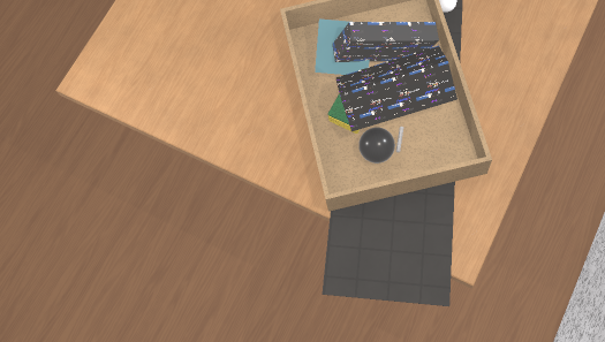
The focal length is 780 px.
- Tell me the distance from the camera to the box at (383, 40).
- 1.38 m
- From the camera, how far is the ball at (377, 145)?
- 1.40 m
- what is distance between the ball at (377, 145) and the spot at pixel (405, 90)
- 0.11 m
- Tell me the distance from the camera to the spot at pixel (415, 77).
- 1.35 m
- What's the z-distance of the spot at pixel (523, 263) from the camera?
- 2.21 m
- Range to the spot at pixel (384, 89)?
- 1.35 m
